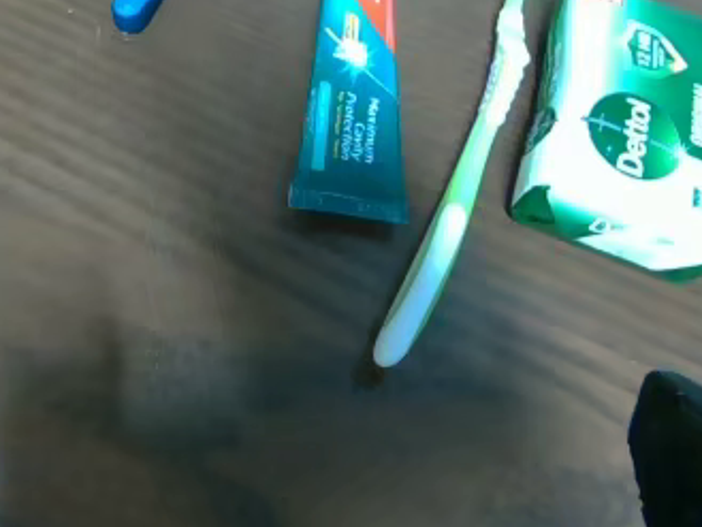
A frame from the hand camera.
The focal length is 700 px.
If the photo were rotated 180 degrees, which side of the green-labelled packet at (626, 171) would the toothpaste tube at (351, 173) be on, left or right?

right

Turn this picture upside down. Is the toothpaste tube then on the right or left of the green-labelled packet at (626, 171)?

right

